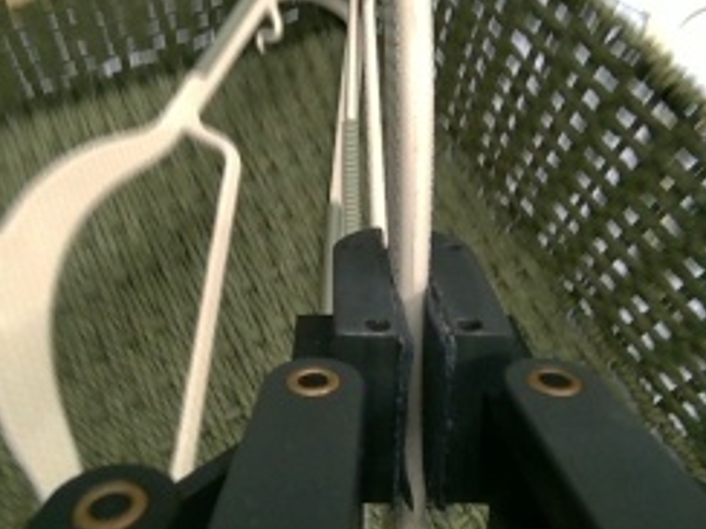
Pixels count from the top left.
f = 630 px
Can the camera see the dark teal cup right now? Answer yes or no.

No

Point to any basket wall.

(646, 189)

